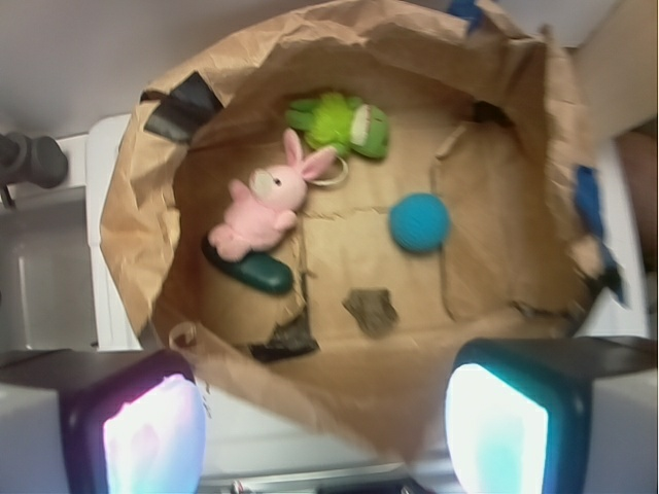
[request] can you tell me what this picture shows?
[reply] a gripper's view down into a bin lined with crumpled brown paper, with a few toys and small objects lying inside.
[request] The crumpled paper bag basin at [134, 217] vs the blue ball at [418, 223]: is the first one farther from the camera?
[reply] No.
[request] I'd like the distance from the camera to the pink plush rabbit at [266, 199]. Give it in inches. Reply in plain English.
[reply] 8.9 in.
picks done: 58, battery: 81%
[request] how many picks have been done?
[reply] 58 picks
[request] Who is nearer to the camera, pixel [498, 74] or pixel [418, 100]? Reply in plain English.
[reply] Pixel [498, 74] is closer.
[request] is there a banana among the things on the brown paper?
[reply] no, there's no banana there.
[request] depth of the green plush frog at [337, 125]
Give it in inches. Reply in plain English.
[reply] About 9.4 in from the camera.
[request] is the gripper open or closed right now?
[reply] it's open
